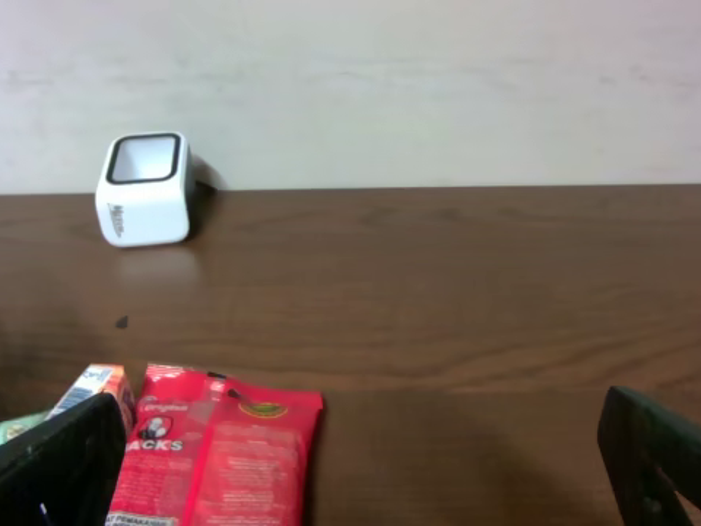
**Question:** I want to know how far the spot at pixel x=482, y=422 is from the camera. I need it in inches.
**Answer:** 11.6 inches

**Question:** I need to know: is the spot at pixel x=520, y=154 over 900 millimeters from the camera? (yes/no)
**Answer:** no

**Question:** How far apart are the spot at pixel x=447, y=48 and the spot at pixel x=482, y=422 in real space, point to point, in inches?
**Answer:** 16.2 inches

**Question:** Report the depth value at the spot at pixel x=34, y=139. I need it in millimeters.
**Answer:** 591 millimeters

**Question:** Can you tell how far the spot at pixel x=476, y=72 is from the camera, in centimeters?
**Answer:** 53.7 centimeters

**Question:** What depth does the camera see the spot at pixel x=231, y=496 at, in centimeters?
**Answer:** 22.2 centimeters

